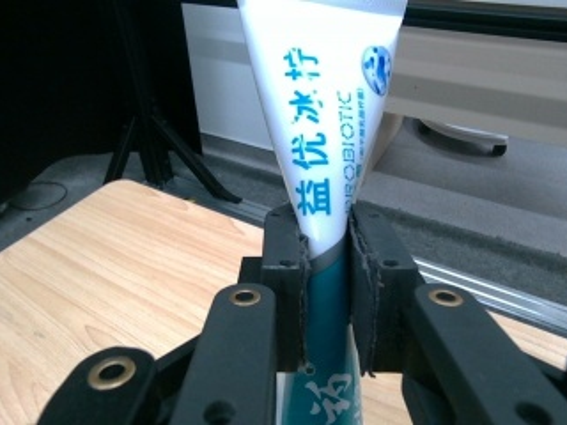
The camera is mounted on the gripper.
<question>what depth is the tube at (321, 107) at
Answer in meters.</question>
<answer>0.089m</answer>
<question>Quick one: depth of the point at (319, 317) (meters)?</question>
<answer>0.092m</answer>
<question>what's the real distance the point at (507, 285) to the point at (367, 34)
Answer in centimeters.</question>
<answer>122.2cm</answer>
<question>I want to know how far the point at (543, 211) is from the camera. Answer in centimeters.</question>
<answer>134.6cm</answer>
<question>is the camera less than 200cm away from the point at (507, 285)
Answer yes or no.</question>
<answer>Yes</answer>
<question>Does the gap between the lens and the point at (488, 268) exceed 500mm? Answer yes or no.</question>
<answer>Yes</answer>
